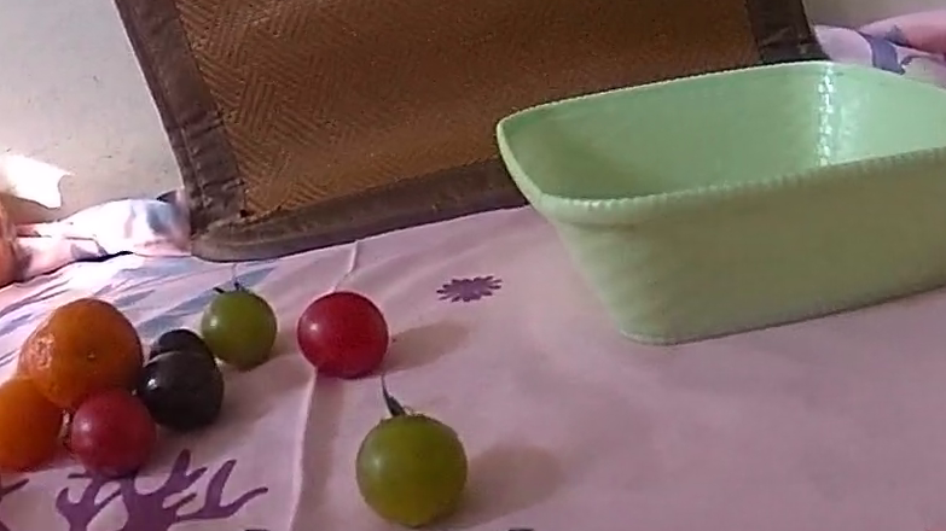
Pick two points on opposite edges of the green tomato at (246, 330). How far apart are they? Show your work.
Physical size ≈ 2.9 cm
Edges: (205, 310), (274, 344)
Size in pixels = √((274 - 205)² + (344 - 310)²) = 77 px
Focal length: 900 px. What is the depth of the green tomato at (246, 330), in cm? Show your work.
Depth = focal length × physical size / size in pixels = 900 × 2.9 / 77 = 33.9 cm
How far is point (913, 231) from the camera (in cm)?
24.7
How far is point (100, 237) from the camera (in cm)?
54.8
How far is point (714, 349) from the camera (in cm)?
26.6
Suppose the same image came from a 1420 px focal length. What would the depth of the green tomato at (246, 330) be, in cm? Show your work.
Depth = focal length × physical size / size in pixels = 1420 × 2.9 / 77 = 53.5 cm
